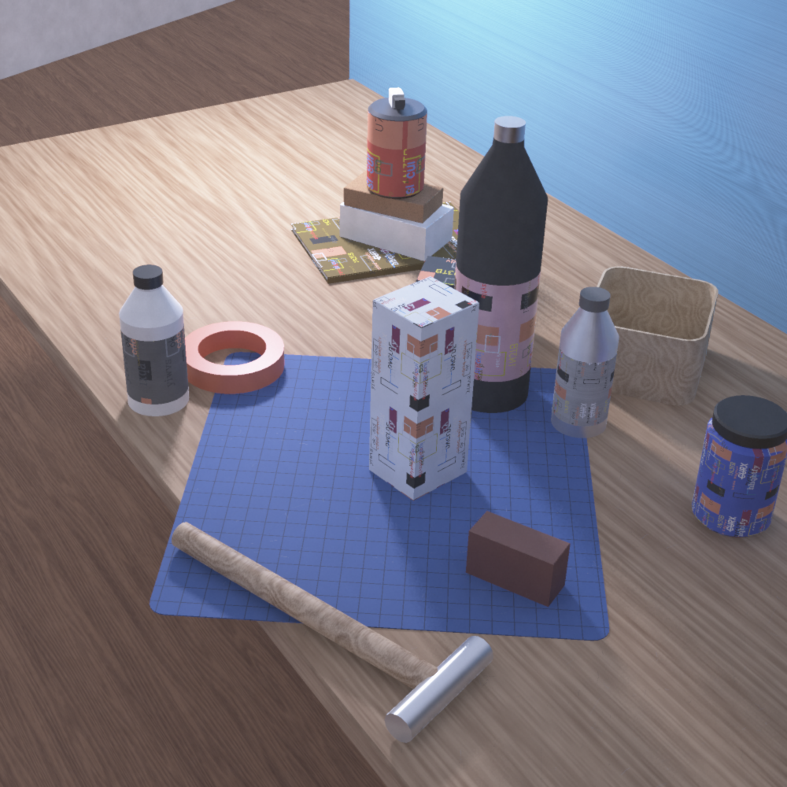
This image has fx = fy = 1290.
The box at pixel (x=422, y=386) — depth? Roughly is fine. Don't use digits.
Four feet
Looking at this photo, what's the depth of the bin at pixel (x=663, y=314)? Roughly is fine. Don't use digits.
Five feet
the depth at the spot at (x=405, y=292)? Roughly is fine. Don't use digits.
Four feet
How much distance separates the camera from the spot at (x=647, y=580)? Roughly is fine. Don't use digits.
Four feet
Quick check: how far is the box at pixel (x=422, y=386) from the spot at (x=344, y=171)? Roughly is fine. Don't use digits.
Three feet
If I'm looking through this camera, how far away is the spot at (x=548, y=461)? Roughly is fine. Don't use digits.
Four feet
